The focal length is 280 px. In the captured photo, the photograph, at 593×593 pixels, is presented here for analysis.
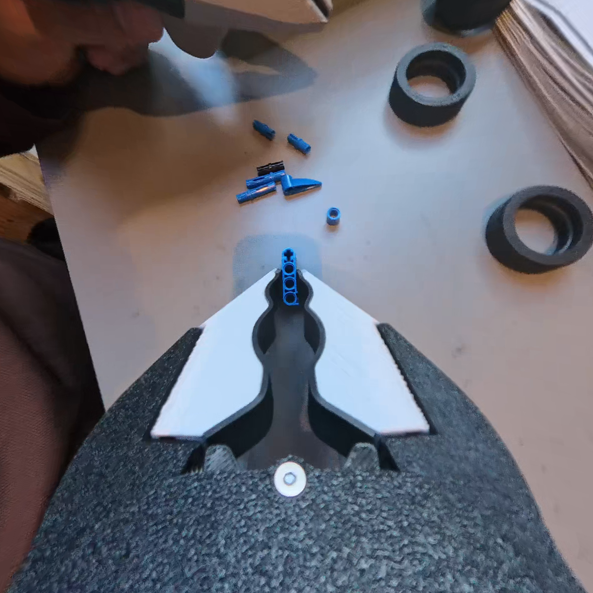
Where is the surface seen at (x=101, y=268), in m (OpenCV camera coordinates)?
(-0.116, -0.017, 0.163)

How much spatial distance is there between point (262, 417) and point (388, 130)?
17.4cm

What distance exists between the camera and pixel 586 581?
12.1cm

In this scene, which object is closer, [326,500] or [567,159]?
[326,500]

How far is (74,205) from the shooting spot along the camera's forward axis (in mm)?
172

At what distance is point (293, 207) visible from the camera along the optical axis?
0.533ft

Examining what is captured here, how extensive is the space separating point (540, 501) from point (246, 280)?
0.579ft

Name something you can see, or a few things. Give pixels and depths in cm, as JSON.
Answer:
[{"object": "counter", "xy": [489, 357], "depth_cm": 14.1}, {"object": "bush", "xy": [333, 216], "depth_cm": 16.0}, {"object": "blue beam", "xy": [289, 278], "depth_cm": 13.9}]

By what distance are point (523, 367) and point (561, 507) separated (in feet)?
0.205

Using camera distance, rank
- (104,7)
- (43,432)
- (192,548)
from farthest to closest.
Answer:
(43,432), (104,7), (192,548)

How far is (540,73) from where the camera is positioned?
158 mm

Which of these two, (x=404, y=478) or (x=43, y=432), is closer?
(x=404, y=478)

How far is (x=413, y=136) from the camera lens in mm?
165

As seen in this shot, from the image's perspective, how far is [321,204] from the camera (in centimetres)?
16.2

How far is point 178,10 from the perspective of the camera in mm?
110

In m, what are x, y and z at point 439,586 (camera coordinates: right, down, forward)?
(0.020, 0.042, 0.039)

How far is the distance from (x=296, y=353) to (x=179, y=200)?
0.379ft

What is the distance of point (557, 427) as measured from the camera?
0.133 meters
